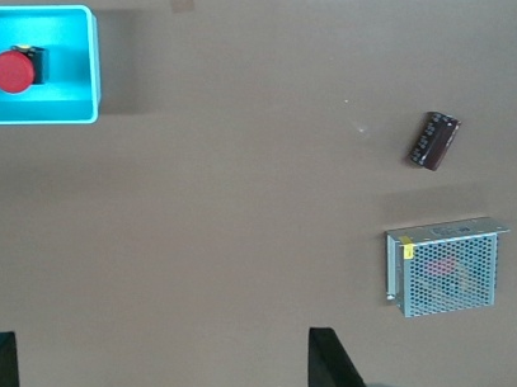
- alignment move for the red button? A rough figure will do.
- 158 mm to the left and 114 mm up
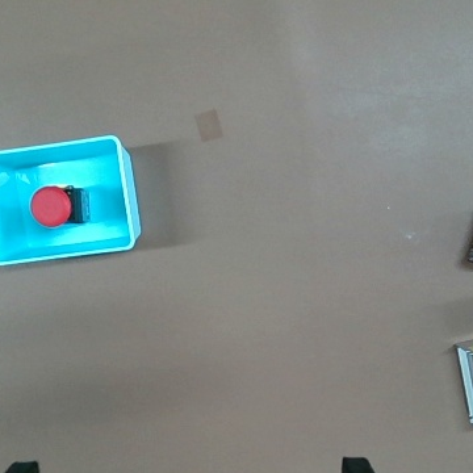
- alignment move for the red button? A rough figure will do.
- 155 mm to the left and 102 mm up
